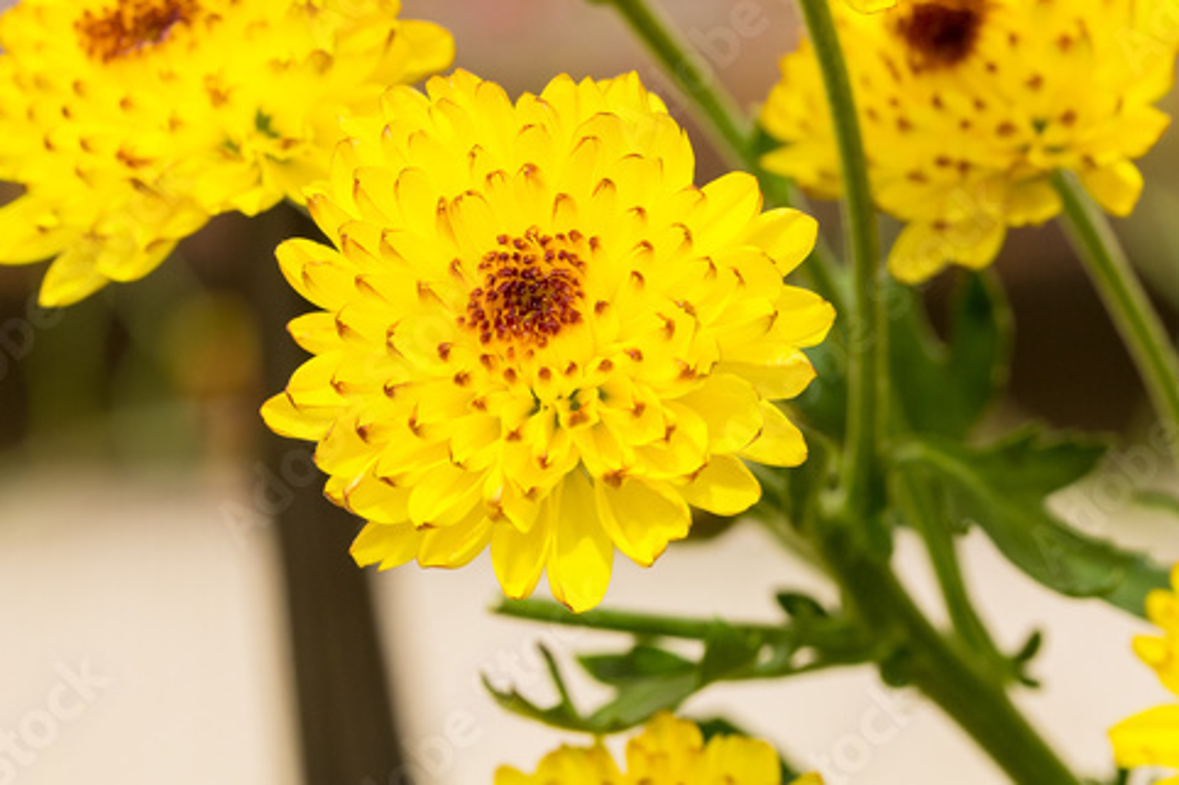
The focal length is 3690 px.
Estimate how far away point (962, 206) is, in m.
0.295
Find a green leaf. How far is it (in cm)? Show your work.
Position in the image: (676, 668)
Edges: (485, 688), (857, 629)
Size in the image = √((857 - 485)² + (688 - 629)²) = 377 px
Physical size ≈ 3.0 cm
Distance from the camera = focal length × physical size / size in the image = 3690 × 3.0 / 377 = 29.4 cm
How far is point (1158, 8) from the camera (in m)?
0.292
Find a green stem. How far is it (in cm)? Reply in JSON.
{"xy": [862, 265], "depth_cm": 28.4}
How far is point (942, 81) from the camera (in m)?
0.293
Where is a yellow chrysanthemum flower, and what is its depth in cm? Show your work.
Position in the image: (541, 331)
Edges: (292, 282), (810, 370)
Size in the image = √((810 - 292)² + (370 - 282)²) = 525 px
Physical size ≈ 3.8 cm
Distance from the camera = focal length × physical size / size in the image = 3690 × 3.8 / 525 = 26.7 cm
